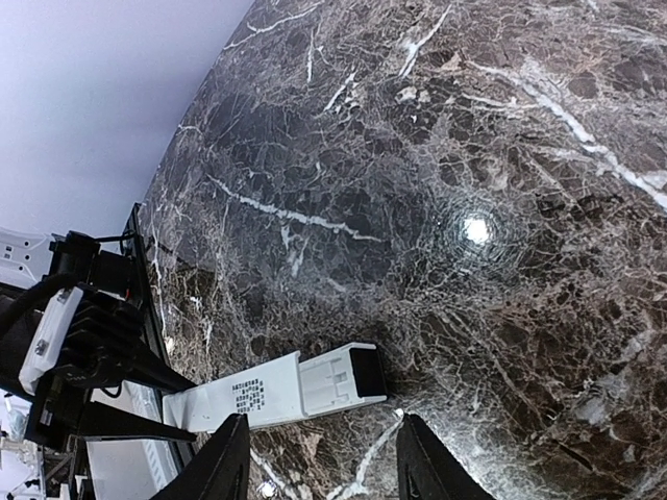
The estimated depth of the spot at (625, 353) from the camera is 9.6 centimetres.
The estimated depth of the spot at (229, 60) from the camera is 49.3 centimetres.
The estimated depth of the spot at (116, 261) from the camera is 48.9 centimetres.
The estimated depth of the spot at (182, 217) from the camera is 42.7 centimetres.
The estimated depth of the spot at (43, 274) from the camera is 38.0 centimetres.
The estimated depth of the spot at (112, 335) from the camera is 11.6 centimetres.
